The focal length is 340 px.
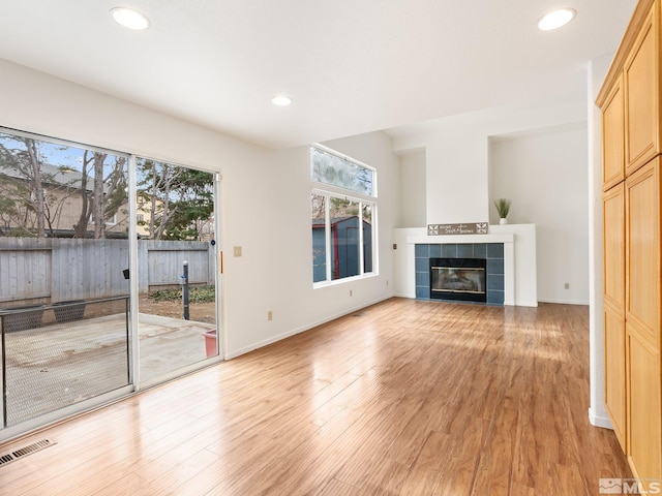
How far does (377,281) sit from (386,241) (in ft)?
3.17

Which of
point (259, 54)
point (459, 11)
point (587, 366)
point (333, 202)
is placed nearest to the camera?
point (459, 11)

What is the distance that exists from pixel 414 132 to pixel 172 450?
6.91 metres

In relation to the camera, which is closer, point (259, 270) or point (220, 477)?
point (220, 477)

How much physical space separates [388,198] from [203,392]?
5617 mm

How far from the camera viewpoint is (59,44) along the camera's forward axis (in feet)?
6.41

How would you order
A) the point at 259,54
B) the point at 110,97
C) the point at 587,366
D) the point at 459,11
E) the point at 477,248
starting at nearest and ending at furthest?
1. the point at 459,11
2. the point at 259,54
3. the point at 110,97
4. the point at 587,366
5. the point at 477,248

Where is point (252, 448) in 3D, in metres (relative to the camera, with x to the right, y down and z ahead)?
(-0.47, 1.22, 2.03)

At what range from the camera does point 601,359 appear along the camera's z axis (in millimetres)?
2193

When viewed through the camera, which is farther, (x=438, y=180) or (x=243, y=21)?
(x=438, y=180)

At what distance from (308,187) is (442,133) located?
12.2 ft

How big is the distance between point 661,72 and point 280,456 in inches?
97.1

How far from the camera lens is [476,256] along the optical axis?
6.74 m

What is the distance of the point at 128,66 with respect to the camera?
220 cm

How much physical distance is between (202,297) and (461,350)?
2.92 metres

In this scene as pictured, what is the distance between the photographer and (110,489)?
170 cm

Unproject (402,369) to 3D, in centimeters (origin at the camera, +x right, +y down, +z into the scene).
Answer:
(71, 119, 329)

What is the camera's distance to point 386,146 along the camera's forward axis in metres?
7.33

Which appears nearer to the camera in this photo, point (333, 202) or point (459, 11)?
point (459, 11)

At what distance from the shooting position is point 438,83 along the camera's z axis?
2.51 m

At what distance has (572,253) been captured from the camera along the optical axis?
6309mm

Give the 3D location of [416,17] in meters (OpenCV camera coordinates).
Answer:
(0.44, -1.20, 1.75)

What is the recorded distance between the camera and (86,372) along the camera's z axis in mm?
2604
